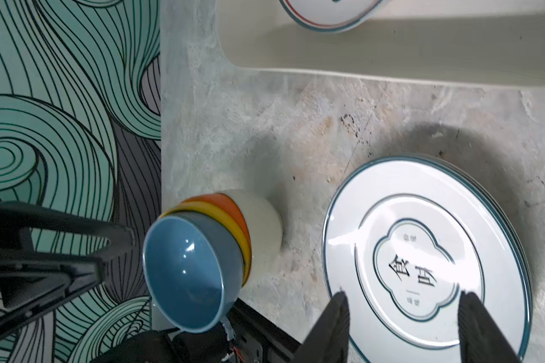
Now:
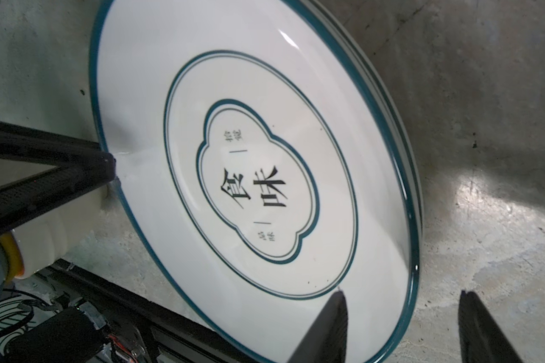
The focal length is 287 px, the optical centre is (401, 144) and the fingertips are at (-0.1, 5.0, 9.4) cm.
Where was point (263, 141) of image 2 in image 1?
[429, 246]
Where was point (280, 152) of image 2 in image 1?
[439, 255]
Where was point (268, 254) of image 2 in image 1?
[410, 313]
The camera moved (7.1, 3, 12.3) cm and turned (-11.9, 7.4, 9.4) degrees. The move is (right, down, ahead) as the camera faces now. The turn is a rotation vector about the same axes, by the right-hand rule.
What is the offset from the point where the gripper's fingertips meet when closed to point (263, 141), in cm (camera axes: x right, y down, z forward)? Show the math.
Match in image 1: (429, 246)
Lens distortion: small
Without the rotation = (429, 246) rotated by (11.9, -7.4, -9.4) degrees = (402, 180)
Parallax in x = 402 − 263 = 139 px
Pixels from centre = 402 − 401 = 1 px
Depth = (focal length × move right − pixels from centre × move ahead) / parallax = (287 × 7.1 − 1 × 12.3) / 139 = (2037.7 − 12.3) / 139 = 2025.4 / 139 = 14.6 cm
Right of the camera = (x − centre x) × depth / focal length = (263 − 401) × 14.6 / 287 = -7.0 cm
Down from the camera = (y − centre y) × depth / focal length = (141 − 144) × 14.6 / 287 = -0.2 cm
From the fingertips = (right, down, depth) − fingertips = (-7.0, -0.2, 14.6) − (-0.1, 5.0, 9.4) = (-6.9, -5.2, 5.2) cm
Between the fingers? no
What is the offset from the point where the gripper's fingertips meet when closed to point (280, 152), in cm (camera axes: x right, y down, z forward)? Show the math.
Match in image 1: (439, 255)
Lens distortion: small
Without the rotation = (439, 255) rotated by (11.9, -7.4, -9.4) degrees = (412, 186)
Parallax in x = 412 − 280 = 132 px
Pixels from centre = 412 − 401 = 11 px
Depth = (focal length × move right − pixels from centre × move ahead) / parallax = (287 × 7.1 − 11 × 12.3) / 132 = (2037.7 − 135.3) / 132 = 1902.4 / 132 = 14.4 cm
Right of the camera = (x − centre x) × depth / focal length = (280 − 401) × 14.4 / 287 = -6.1 cm
Down from the camera = (y − centre y) × depth / focal length = (152 − 144) × 14.4 / 287 = 0.4 cm
From the fingertips = (right, down, depth) − fingertips = (-6.1, 0.4, 14.4) − (-0.1, 5.0, 9.4) = (-6.0, -4.6, 5.0) cm
Between the fingers? no
